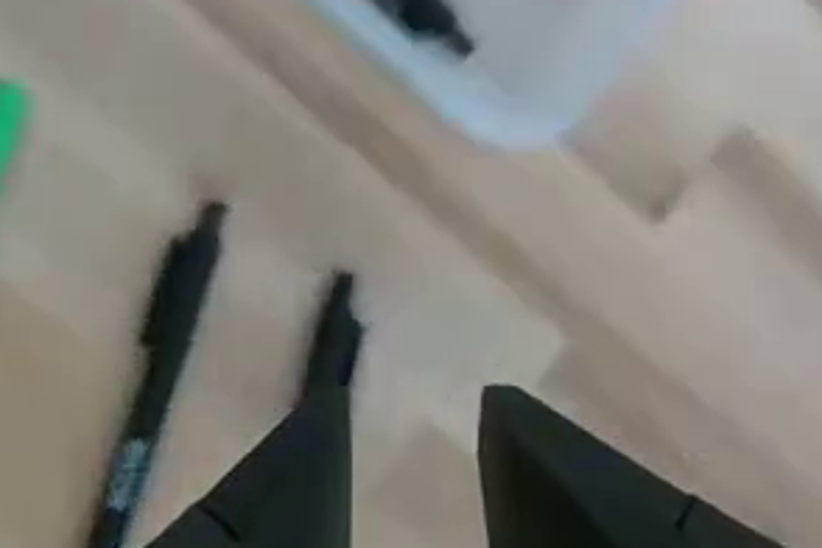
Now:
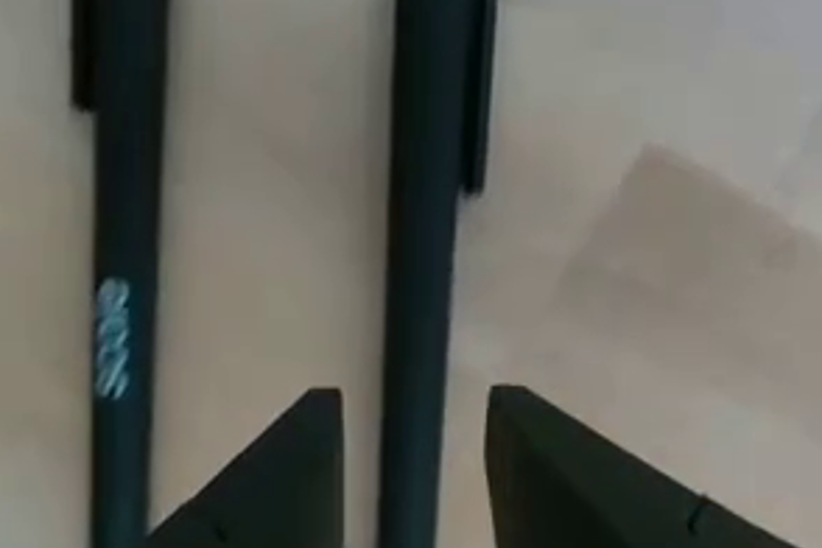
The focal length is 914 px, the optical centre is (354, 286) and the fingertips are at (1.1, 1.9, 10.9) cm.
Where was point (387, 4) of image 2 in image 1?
[312, 322]
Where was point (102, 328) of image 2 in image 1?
[120, 469]
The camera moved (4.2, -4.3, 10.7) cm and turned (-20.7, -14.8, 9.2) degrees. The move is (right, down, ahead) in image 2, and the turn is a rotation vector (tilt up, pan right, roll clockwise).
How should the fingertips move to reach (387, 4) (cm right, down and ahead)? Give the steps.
In image 1: (312, 322)
Lens distortion: small
Corrected for the turn = (312, 322) rotated by (20.7, 14.8, -9.2) degrees = (535, -36)
Shift in x = 535 - 387 = 148 px
Pixels from centre = 535 - 354 = 181 px
Depth = (focal length × move right - pixels from centre × move ahead) / shift = (914 × 4.2 - 181 × 10.7) / 148 = (3838.8 - 1936.7) / 148 = 1902.1 / 148 = 12.9 cm
Right of the camera = (x - centre x) × depth / focal length = (387 - 354) × 12.9 / 914 = 0.5 cm
Down from the camera = (y - centre y) × depth / focal length = (4 - 286) × 12.9 / 914 = -4.0 cm
Offset = (right, down, depth) - fingertips = (0.5, -4.0, 12.9) - (1.1, 1.9, 10.9) = (-0.6, -5.9, 2.0) cm
Would closing now pinch that exact spot? no
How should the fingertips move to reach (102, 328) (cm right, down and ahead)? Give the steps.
In image 1: (120, 469)
Lens distortion: small
Corrected for the turn = (120, 469) rotated by (20.7, 14.8, -9.2) degrees = (368, 149)
Shift in x = 368 - 102 = 266 px
Pixels from centre = 368 - 354 = 14 px
Depth = (focal length × move right - pixels from centre × move ahead) / shift = (914 × 4.2 - 14 × 10.7) / 266 = (3838.8 - 149.8) / 266 = 3689 / 266 = 13.9 cm
Right of the camera = (x - centre x) × depth / focal length = (102 - 354) × 13.9 / 914 = -3.8 cm
Down from the camera = (y - centre y) × depth / focal length = (328 - 286) × 13.9 / 914 = 0.6 cm
Offset = (right, down, depth) - fingertips = (-3.8, 0.6, 13.9) - (1.1, 1.9, 10.9) = (-4.9, -1.3, 3.0) cm
Would closing now pinch that exact spot? no
